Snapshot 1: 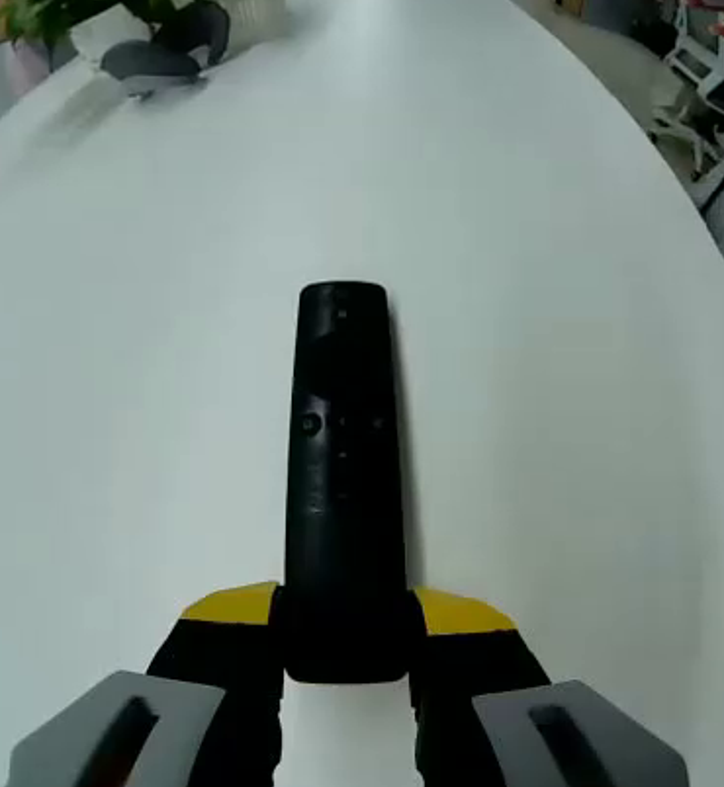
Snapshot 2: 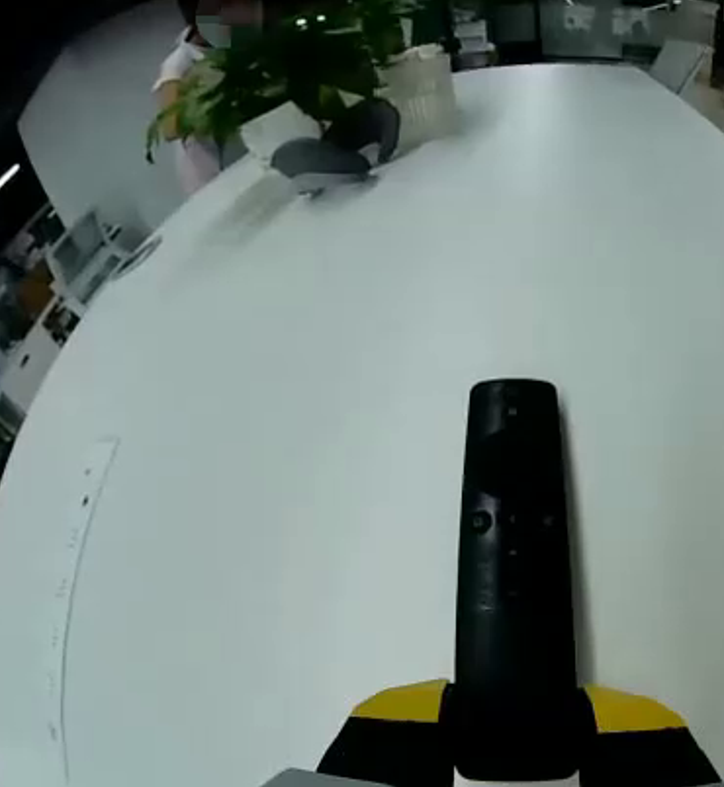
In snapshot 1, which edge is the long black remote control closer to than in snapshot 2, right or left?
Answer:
left
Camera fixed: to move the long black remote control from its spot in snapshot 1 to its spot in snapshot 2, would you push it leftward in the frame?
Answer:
no
